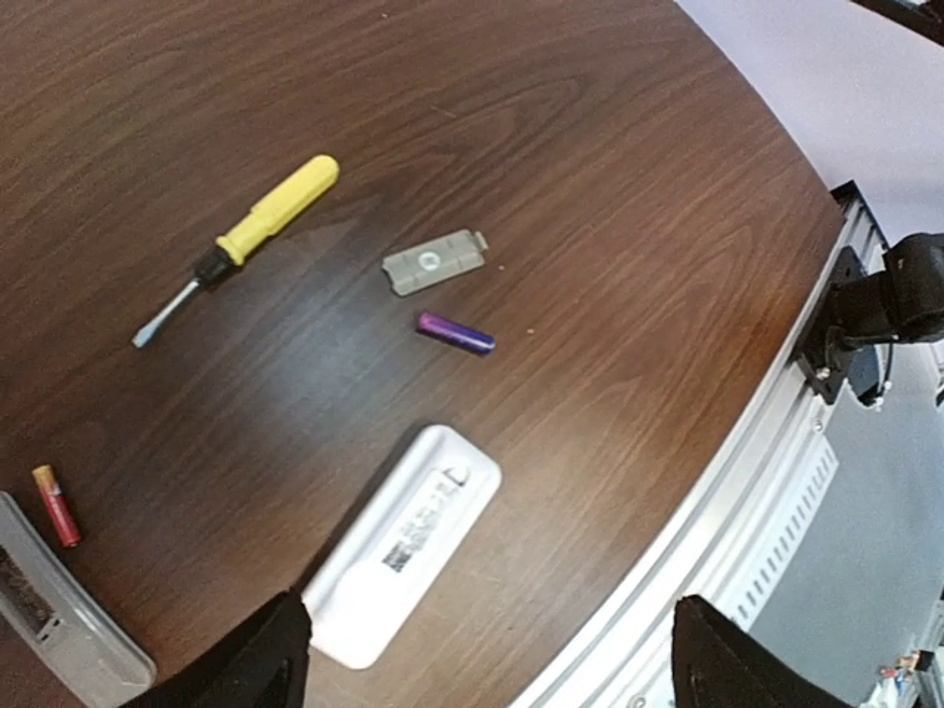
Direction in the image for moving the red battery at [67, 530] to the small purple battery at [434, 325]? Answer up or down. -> up
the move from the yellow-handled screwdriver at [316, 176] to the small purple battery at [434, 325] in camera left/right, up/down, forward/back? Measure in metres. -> right: 0.067 meters, down: 0.084 meters and forward: 0.014 meters
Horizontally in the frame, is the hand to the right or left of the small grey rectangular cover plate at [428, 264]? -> right
